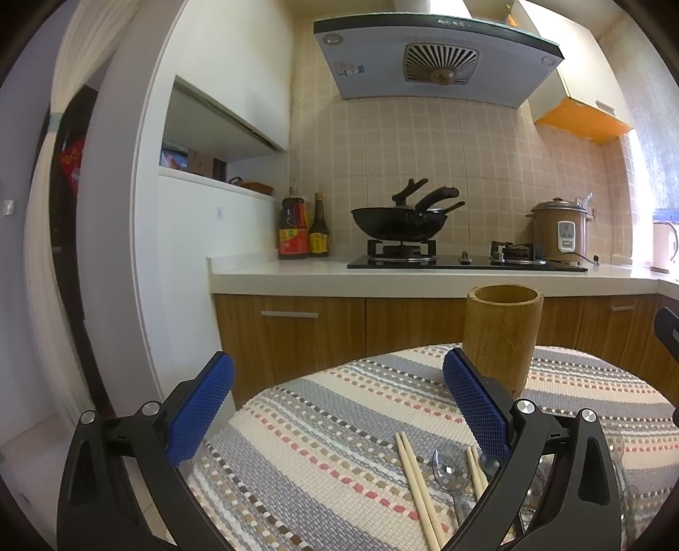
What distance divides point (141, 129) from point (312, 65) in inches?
44.06

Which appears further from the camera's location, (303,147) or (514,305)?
(303,147)

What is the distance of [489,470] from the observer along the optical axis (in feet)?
0.49

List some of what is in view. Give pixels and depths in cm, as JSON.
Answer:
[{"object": "spoon", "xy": [448, 471], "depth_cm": 16.6}, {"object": "cabinets", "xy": [297, 335], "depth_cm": 61.4}]

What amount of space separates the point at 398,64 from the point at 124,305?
3.942 ft

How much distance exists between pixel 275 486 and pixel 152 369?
416 mm

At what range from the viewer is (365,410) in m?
0.27

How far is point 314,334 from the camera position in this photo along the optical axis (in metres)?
0.60

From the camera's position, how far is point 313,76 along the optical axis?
104.0 cm

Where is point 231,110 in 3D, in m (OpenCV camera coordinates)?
(-0.341, -0.542, 0.650)

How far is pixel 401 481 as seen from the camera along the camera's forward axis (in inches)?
6.46

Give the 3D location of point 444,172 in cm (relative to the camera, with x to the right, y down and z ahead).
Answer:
(46.4, -47.9, 101.5)

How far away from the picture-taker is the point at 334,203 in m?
1.13

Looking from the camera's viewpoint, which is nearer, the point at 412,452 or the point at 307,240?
the point at 412,452

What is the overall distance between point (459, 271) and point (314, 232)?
676 mm

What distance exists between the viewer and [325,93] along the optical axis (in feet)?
3.44

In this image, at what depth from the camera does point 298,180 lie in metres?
1.14
